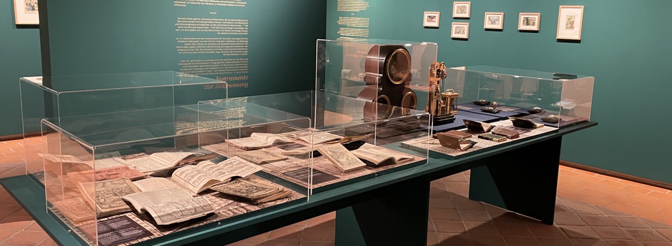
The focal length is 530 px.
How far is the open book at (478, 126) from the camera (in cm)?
390.4
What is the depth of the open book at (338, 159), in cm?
280.7
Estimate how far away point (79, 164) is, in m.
2.047
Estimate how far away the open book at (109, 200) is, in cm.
204.9
